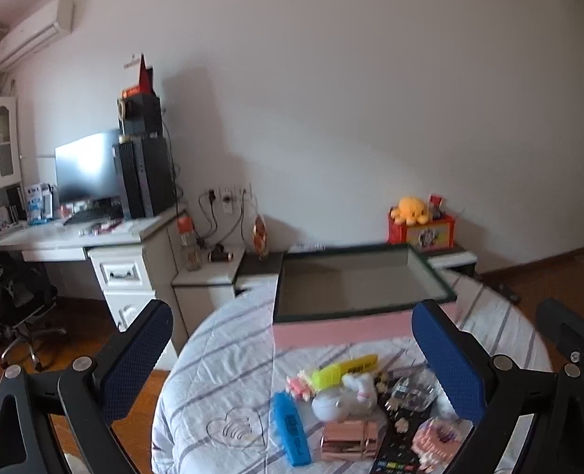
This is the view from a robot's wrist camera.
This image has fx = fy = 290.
Question: How far does the point at (78,281) lie from the point of view of this shot? (in m) Tell me briefly.
Answer: The depth is 1.71 m.

Question: Has the point at (91,120) got more than 2 m of space between it and the camera? Write 1 for yes and 0 for no.
Answer: 0

Question: How far back from the lens is the point at (328,60)? (in m) Tell me briefly.
Answer: The camera is 1.28 m from the point at (328,60).

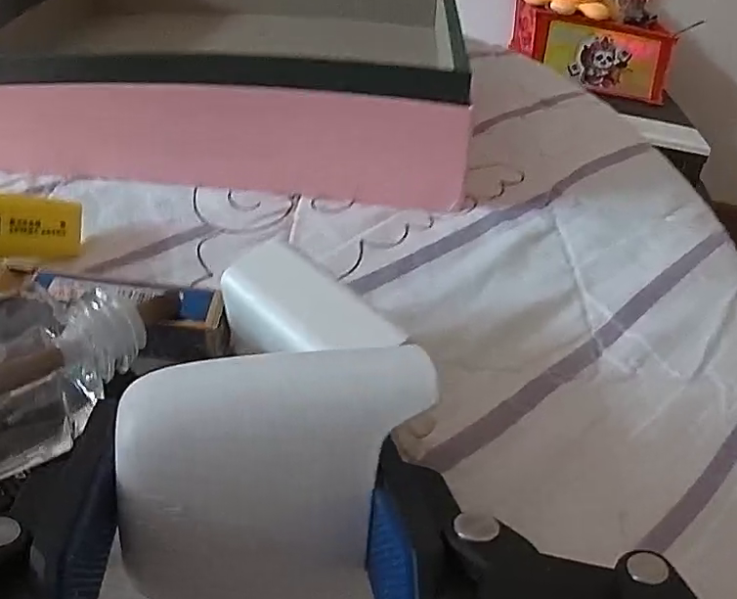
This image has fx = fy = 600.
Question: How far does the point at (65,374) lie from the point of view of this shot? (in m) Tell me briefly.
Answer: The depth is 0.13 m.

Question: Has the point at (245,403) got more than 0.2 m of space between it and the camera? Write 1 for yes and 0 for no.
Answer: 0

Question: How far back from the lens is the point at (417,560)? (in m) Tell me briefly.
Answer: The camera is 0.08 m from the point at (417,560).

